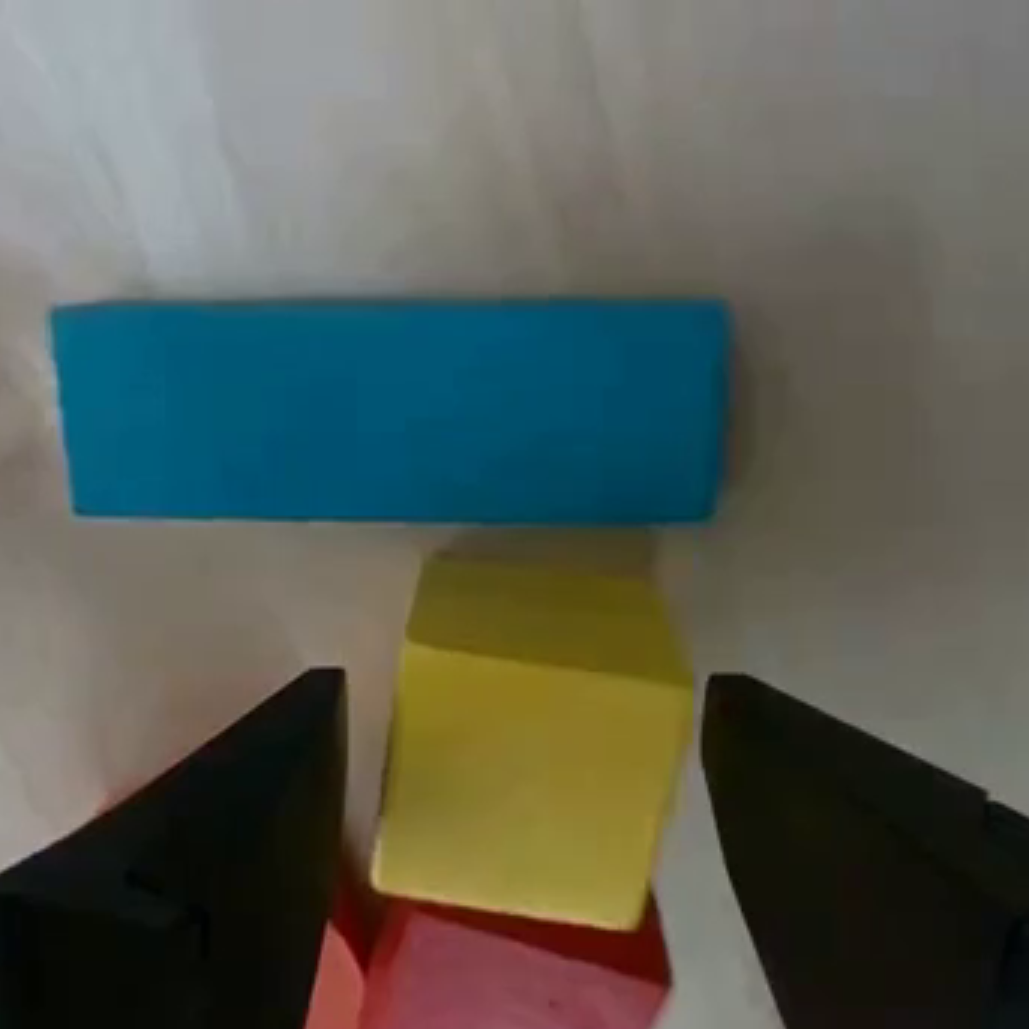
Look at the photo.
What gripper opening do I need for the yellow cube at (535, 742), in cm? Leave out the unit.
3.0

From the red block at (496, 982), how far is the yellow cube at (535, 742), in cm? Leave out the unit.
3.1

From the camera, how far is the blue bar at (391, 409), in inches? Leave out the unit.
4.5

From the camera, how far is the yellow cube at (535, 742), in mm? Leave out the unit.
103

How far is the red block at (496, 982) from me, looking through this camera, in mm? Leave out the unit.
112

